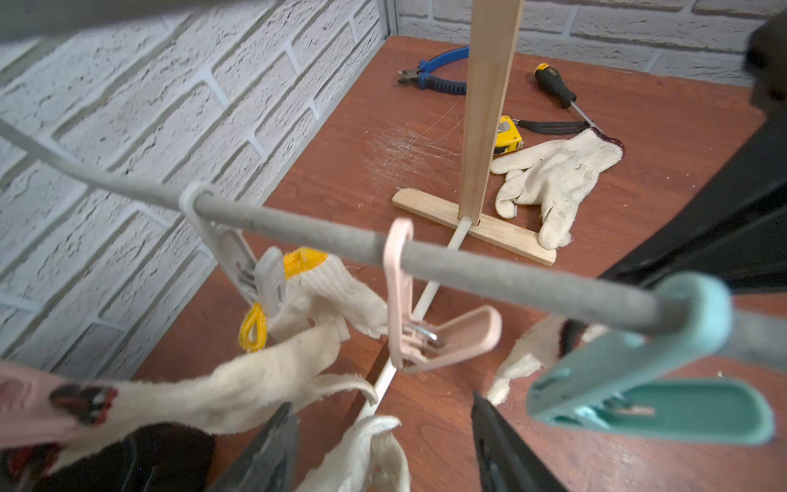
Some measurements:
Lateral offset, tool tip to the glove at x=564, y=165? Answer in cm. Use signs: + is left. -23.9
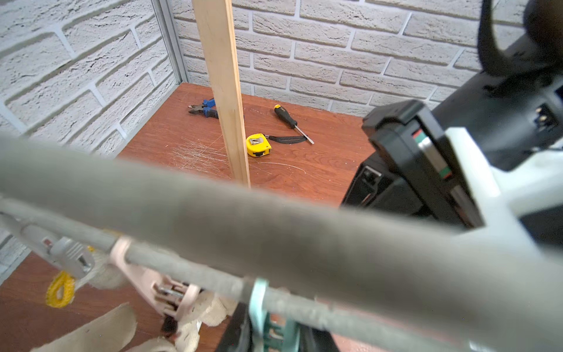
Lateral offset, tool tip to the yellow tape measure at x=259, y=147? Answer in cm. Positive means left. 4.3
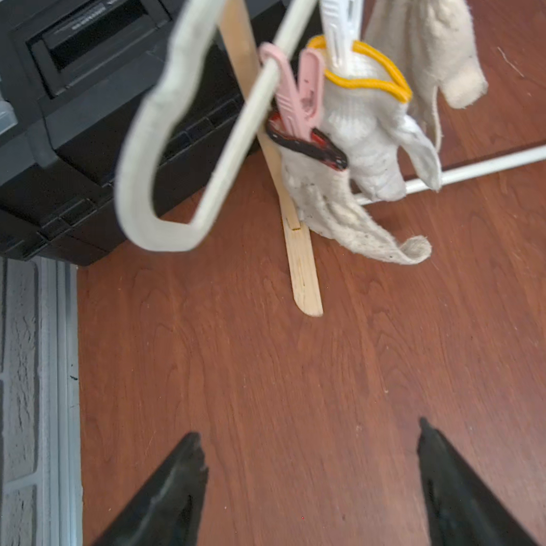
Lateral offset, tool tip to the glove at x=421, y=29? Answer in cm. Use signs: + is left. -6.8
